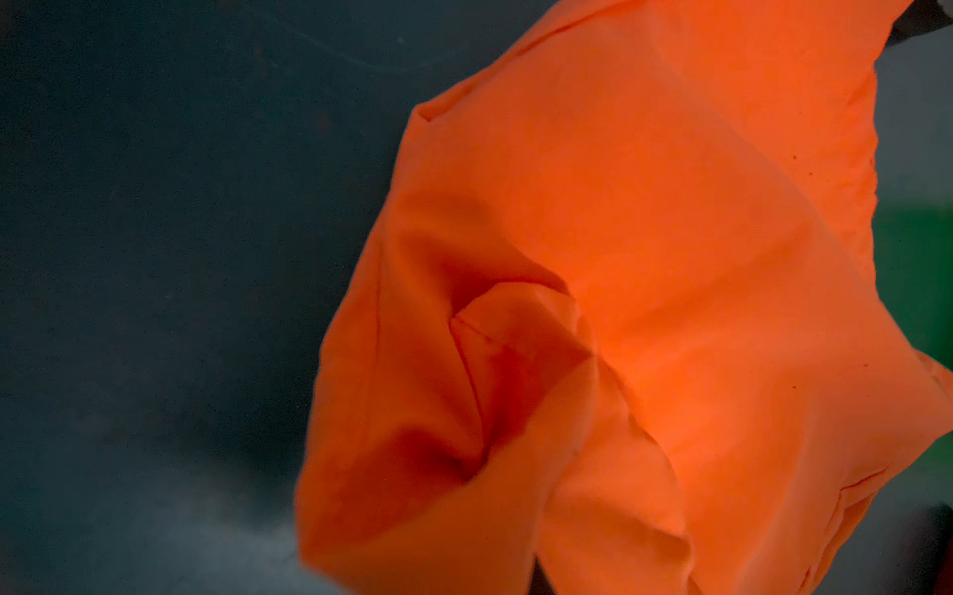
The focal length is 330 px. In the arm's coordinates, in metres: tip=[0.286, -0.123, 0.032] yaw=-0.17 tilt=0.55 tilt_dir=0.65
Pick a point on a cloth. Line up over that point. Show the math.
Cloth: at (627, 387)
Spot straight below the gripper: (452, 446)
Gap right in the picture ≈ 0.074 m
Gap up in the picture ≈ 0.010 m
Picture right, in the arm's axes = (cos(yaw), sin(yaw)) = (cos(-0.17), sin(-0.17)) = (0.986, -0.169)
Picture up, in the arm's axes = (-sin(yaw), cos(yaw)) = (0.169, 0.986)
Move = gap right × picture right + gap up × picture up = 0.074 × (0.986, -0.169) + 0.010 × (0.169, 0.986) = (0.075, -0.003) m
Goal = tip + move = (0.286, -0.123) + (0.075, -0.003) = (0.361, -0.126) m
Distance to move = √(0.075² + (-0.003)²) = 0.075 m
Lined up before moving (within 0.02 m)? 0.075 ≥ 0.02, so no
